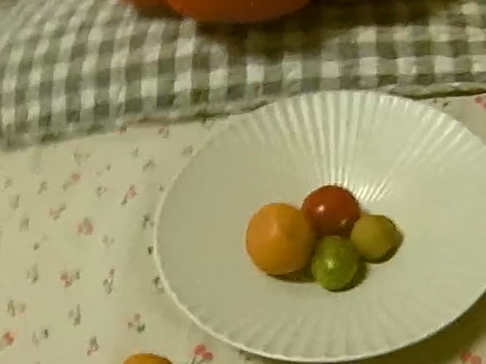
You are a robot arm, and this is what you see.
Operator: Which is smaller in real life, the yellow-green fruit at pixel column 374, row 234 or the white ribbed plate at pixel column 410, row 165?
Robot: The yellow-green fruit
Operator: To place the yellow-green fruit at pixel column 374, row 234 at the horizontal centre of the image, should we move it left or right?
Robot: Left
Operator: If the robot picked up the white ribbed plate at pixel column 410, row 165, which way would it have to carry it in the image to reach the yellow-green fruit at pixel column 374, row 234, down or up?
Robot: Down
